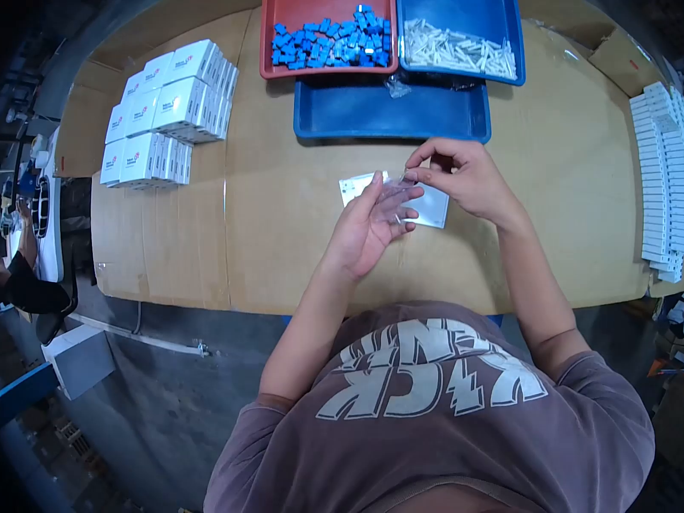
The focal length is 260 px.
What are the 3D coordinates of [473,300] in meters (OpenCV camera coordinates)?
(0.256, 0.086, 0.464)

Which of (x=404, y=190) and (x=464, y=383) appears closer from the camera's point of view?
(x=464, y=383)

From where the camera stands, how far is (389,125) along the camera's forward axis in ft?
1.431

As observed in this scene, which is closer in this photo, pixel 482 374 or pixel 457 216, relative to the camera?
pixel 482 374

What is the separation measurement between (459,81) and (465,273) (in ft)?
1.248

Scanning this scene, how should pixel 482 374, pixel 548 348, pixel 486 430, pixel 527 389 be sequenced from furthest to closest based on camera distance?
pixel 548 348, pixel 482 374, pixel 527 389, pixel 486 430

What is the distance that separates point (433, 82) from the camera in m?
0.405

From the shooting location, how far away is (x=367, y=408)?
0.722 feet

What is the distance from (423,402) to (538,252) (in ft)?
0.767

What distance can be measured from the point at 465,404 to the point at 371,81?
52.9cm

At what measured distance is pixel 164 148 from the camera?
39.4 cm

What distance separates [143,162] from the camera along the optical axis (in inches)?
13.76

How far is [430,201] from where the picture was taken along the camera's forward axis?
44.6 cm

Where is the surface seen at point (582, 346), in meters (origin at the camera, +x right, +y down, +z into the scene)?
(0.343, 0.128, 0.242)

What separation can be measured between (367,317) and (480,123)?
0.399 m

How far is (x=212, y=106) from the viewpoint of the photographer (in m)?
0.402

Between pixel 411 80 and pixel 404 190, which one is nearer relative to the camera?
pixel 404 190

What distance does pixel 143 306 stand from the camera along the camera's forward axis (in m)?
1.372

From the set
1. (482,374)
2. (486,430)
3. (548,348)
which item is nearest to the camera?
(486,430)

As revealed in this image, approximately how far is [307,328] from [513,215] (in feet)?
1.004

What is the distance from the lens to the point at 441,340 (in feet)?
0.999

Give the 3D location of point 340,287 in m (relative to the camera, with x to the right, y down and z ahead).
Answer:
(-0.002, 0.042, 0.356)

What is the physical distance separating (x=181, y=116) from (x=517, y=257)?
1.799 ft
